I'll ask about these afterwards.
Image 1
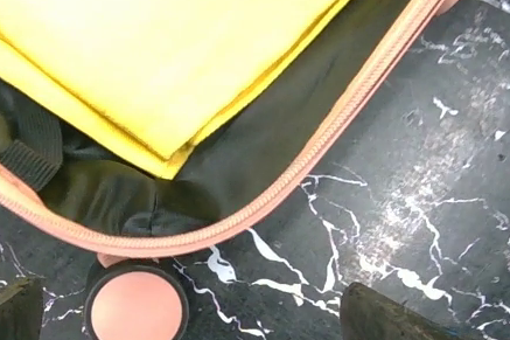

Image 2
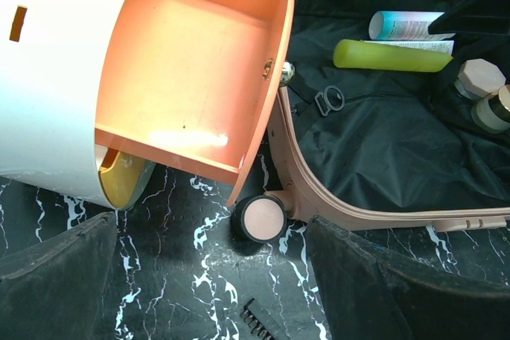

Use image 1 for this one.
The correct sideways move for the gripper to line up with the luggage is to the left.
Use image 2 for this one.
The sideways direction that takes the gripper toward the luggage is right.
